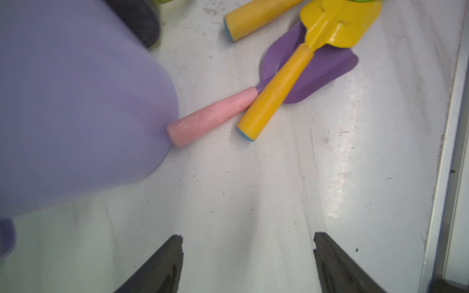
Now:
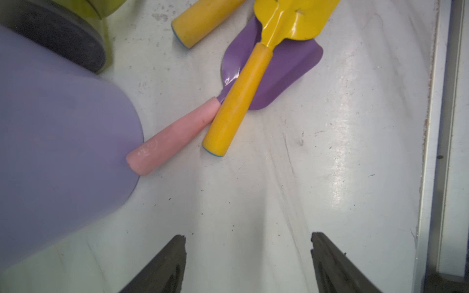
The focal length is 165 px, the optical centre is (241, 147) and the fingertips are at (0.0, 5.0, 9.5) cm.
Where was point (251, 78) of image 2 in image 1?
[292, 73]
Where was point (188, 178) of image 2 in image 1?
[215, 158]
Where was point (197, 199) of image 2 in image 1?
[221, 179]
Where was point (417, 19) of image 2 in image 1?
[441, 46]
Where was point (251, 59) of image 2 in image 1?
[293, 56]
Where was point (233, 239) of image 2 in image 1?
[250, 222]
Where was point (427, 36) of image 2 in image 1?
[449, 62]
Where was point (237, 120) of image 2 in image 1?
[272, 109]
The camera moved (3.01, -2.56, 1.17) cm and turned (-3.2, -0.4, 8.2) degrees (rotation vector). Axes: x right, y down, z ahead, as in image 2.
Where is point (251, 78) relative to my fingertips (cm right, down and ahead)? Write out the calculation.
Same point in image 1: (292, 73)
Lens distortion: small
Without the rotation = (292, 73) rotated by (3.2, 0.4, -8.2) degrees = (283, 55)
Disparity in x = 283 - 251 = 32 px
Pixels from centre = 283 - 241 = 42 px
Depth = (focal length * move right - pixels from centre * move ahead) / disparity = (165 * 3.01 - 42 * 1.17) / 32 = (496.65 - 49.14) / 32 = 447.51 / 32 = 14.0 cm
Right of the camera ~ 0.9 cm
Down from the camera ~ -5.5 cm
Offset = (right, down, depth) - fingertips = (0.9, -5.5, 14.0) - (0.0, 5.0, 9.5) = (0.9, -10.5, 4.5) cm
Between the fingers? no
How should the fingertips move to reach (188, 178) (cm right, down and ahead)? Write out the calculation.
Same point in image 1: (215, 158)
Lens distortion: small
Without the rotation = (215, 158) rotated by (3.2, 0.4, -8.2) degrees = (217, 152)
Disparity in x = 217 - 188 = 29 px
Pixels from centre = 217 - 241 = -24 px
Depth = (focal length * move right - pixels from centre * move ahead) / disparity = (165 * 3.01 - (-24) * 1.17) / 29 = (496.65 - (-28.08)) / 29 = 524.73 / 29 = 18.1 cm
Right of the camera ~ -5.8 cm
Down from the camera ~ 3.2 cm
Offset = (right, down, depth) - fingertips = (-5.8, 3.2, 18.1) - (0.0, 5.0, 9.5) = (-5.8, -1.8, 8.6) cm
Between the fingers? no
